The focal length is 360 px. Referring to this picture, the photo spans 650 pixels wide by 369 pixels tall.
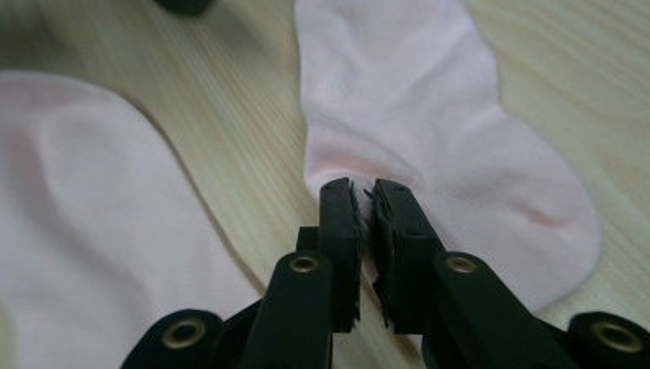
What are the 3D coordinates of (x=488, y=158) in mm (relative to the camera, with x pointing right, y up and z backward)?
(47, 7, -101)

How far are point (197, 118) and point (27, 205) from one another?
0.236ft

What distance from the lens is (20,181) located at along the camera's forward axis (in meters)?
0.14

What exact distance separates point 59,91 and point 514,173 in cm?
18.1

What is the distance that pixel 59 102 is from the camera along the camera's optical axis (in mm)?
156

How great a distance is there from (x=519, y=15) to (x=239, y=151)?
13.6cm

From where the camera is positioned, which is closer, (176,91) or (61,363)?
(61,363)

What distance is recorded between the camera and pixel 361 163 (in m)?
0.11

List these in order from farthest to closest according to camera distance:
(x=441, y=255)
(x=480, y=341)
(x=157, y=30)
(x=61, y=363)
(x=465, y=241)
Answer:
1. (x=157, y=30)
2. (x=61, y=363)
3. (x=465, y=241)
4. (x=441, y=255)
5. (x=480, y=341)

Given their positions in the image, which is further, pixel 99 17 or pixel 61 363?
pixel 99 17

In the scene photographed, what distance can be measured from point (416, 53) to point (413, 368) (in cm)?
11.7

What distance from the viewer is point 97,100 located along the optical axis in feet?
0.51

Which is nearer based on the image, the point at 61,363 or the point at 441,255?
the point at 441,255

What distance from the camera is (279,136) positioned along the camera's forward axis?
0.15m

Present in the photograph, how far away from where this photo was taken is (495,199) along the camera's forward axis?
98 millimetres

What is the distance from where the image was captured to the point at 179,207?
0.444 feet

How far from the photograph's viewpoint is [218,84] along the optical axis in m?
0.16

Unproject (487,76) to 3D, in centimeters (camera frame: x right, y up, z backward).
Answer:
(6.4, 4.3, -13.8)

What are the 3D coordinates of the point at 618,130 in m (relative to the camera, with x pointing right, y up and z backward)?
(0.108, 0.020, -0.128)

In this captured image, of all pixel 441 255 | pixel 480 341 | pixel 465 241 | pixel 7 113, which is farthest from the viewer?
pixel 7 113

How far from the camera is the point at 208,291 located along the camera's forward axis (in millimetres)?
119

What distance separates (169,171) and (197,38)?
0.247 feet

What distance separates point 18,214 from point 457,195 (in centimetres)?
15.7
